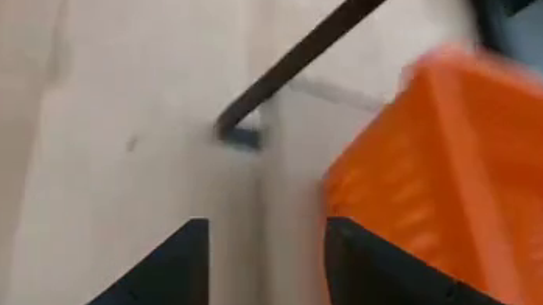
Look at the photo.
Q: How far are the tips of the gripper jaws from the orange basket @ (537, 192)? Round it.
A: about 17 cm
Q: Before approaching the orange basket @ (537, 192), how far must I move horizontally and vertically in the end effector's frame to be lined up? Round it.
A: right 13 cm / down 4 cm
